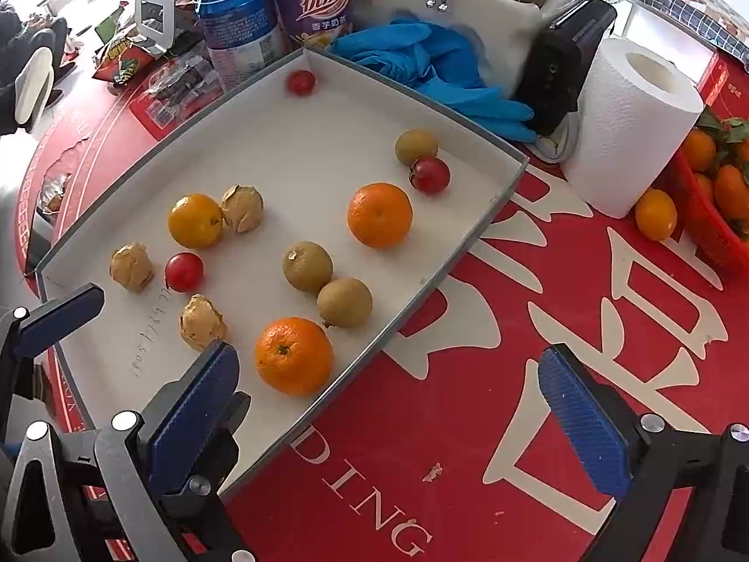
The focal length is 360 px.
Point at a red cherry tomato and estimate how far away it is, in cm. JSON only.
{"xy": [185, 269], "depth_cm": 18.3}
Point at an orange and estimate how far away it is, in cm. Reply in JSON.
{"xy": [381, 208], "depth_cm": 18.7}
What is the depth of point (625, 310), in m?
0.186
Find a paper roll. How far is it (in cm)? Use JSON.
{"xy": [638, 108], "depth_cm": 15.6}
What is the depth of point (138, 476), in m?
0.048
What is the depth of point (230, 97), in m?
0.244
